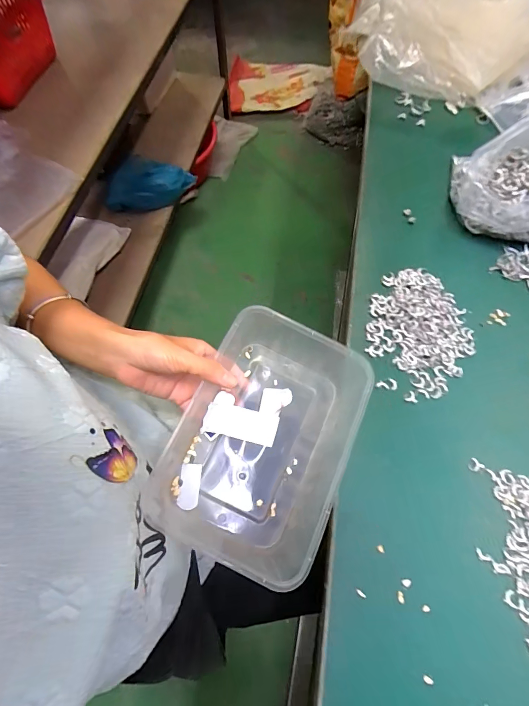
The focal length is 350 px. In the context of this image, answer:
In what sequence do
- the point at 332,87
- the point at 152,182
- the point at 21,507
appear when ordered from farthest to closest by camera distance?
the point at 332,87 > the point at 152,182 > the point at 21,507

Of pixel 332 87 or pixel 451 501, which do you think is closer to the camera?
pixel 451 501

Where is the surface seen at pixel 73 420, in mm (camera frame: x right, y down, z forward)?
(-116, 41, 208)

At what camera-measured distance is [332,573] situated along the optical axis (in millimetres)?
334

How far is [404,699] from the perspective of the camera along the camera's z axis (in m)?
0.30

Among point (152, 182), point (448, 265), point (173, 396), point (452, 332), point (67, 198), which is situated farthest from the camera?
point (152, 182)

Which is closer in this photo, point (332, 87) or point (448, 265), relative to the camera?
point (448, 265)

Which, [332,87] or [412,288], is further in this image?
[332,87]

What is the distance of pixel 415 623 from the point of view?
0.32 m

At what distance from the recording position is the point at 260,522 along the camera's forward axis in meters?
0.33

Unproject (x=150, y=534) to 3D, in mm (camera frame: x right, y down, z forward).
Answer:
(-93, 146, 279)

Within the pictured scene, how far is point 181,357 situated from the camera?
30.8cm

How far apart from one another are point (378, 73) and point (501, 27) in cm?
22.0

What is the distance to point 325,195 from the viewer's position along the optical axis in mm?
1543

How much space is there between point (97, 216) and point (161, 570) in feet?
4.10

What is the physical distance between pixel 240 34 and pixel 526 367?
6.813ft

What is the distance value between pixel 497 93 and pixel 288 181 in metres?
1.05

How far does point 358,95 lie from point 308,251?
58.7 centimetres

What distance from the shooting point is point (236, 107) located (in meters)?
1.59

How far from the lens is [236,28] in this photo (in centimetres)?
173.4

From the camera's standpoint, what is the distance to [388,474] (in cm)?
37.3

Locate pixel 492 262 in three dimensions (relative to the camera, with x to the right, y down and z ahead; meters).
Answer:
(0.308, -0.123, 0.494)

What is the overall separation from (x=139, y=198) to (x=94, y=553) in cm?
117.0
